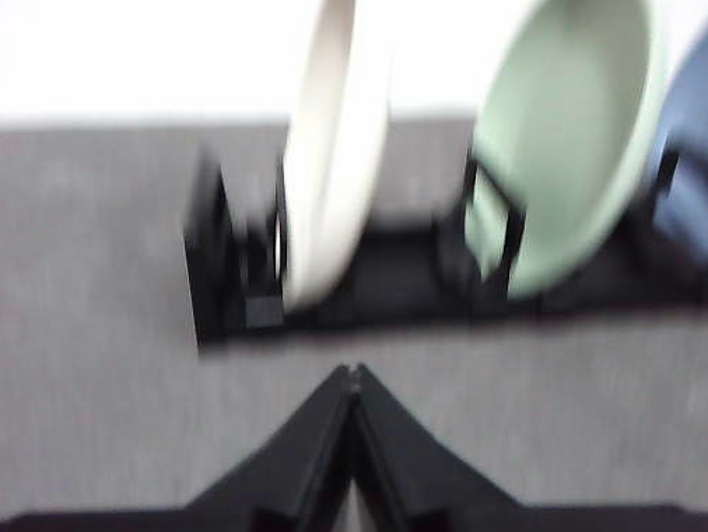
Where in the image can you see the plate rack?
[340,277]

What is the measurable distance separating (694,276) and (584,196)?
12.2 centimetres

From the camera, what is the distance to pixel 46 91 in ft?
2.266

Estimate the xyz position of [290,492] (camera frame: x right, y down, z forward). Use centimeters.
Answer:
(-0.8, 2.9, 8.3)

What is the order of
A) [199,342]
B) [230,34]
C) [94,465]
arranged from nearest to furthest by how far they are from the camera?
[94,465] < [199,342] < [230,34]

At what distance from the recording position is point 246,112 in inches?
28.65

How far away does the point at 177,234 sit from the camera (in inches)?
19.82

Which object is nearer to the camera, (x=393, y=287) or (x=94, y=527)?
(x=94, y=527)

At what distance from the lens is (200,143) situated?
2.202 ft

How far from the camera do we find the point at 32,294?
16.92 inches

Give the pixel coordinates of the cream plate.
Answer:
[333, 130]

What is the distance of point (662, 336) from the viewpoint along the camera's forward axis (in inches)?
15.75

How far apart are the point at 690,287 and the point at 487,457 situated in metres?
0.196

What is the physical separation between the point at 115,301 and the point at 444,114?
1.545ft

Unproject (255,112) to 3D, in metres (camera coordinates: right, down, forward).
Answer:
(-0.114, -0.177, 0.729)

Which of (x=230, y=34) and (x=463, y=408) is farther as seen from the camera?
(x=230, y=34)

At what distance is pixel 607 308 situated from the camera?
40.8cm

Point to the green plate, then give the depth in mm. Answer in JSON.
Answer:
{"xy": [571, 116], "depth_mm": 410}

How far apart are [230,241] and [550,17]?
262 mm

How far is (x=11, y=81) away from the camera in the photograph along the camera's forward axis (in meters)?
0.681
